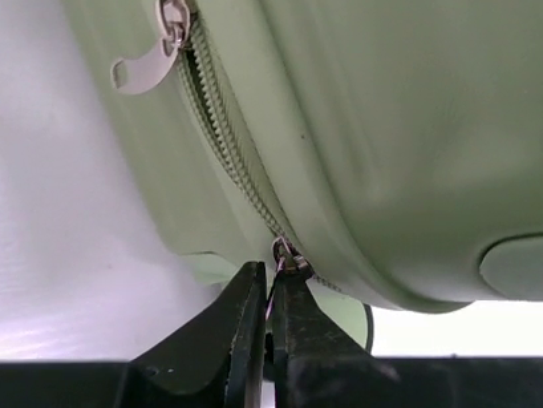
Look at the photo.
Q: Tell me whether the spot at pixel [85, 91] is closer to the camera than the spot at pixel [335, 116]. Yes or no?
A: No.
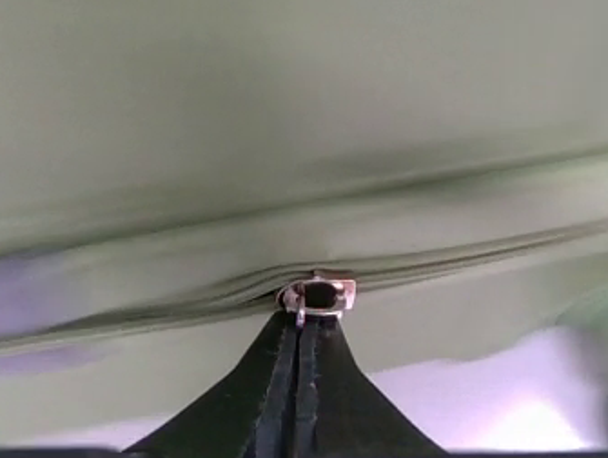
Q: Tell me whether the spot at pixel [280, 433] is closer to the camera than the spot at pixel [465, 197]. Yes or no?
A: Yes.
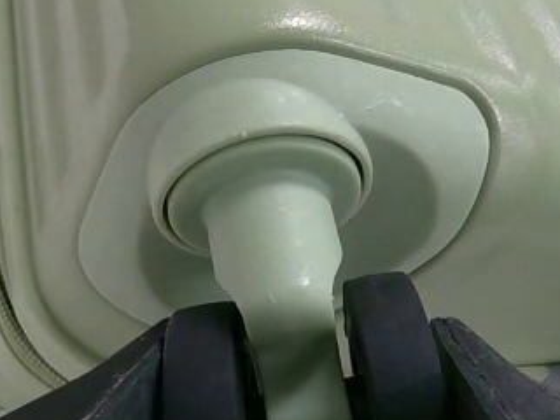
Q: Tell me whether the spot at pixel [452, 207] is closer to the camera than the spot at pixel [205, 335]. Yes or no?
A: No.
